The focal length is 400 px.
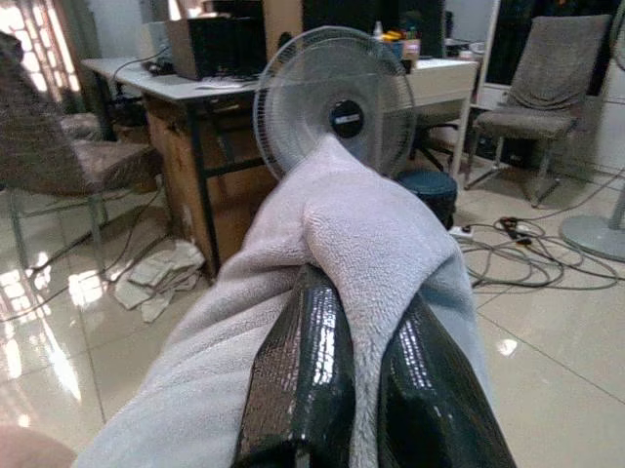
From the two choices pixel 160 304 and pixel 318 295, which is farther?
pixel 160 304

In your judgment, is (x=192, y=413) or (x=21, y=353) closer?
(x=192, y=413)

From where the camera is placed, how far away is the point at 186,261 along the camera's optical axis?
1294 mm

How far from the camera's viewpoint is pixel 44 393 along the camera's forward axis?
0.997 meters

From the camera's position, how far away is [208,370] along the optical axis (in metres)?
0.091

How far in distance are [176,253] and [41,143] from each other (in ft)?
1.630

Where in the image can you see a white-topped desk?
(175, 83)

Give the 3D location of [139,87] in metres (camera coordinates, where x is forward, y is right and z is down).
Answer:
(1.149, -0.515, -0.433)

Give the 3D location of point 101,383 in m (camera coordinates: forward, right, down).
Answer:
(1.017, -0.552, 0.379)

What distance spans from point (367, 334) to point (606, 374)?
1255 mm

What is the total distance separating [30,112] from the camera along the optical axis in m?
1.071

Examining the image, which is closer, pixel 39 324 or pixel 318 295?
pixel 318 295

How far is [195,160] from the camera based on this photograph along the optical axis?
3.424ft

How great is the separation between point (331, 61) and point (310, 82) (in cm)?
7.5

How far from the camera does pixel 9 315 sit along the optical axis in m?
1.237

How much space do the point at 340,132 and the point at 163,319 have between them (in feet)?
2.517

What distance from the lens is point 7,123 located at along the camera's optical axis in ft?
3.612

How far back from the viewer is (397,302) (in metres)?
0.067
